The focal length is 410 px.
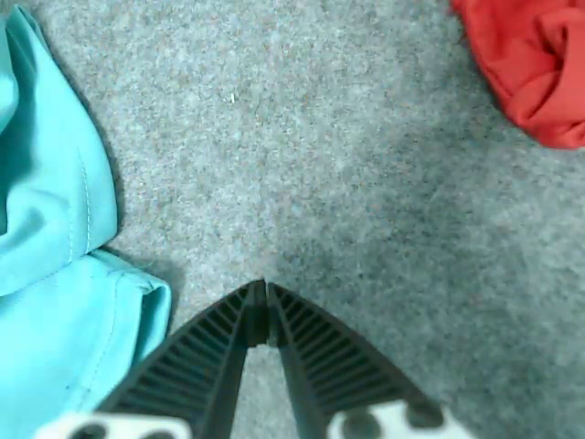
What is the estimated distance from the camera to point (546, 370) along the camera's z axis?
0.129 metres

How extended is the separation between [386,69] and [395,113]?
1.8cm

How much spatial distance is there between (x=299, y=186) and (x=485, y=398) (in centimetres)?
9.2

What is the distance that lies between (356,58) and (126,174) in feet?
0.323

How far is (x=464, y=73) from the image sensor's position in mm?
148

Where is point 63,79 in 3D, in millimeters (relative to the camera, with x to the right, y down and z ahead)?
(-92, -57, 166)

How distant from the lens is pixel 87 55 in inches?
6.80

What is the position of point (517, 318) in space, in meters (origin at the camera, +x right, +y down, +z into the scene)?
(0.072, 0.031, 0.133)

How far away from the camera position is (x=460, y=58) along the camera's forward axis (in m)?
0.149

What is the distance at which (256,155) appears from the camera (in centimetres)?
15.5

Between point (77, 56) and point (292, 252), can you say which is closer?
point (292, 252)

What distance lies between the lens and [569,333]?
130mm

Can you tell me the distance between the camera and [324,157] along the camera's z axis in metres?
0.151

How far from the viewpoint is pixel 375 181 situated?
0.482 ft

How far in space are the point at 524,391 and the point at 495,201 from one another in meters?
0.061

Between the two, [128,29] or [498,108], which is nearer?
[498,108]

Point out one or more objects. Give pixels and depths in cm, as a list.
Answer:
- teal shirt (55,274): 15.0 cm

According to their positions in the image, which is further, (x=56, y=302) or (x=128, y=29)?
(x=128, y=29)
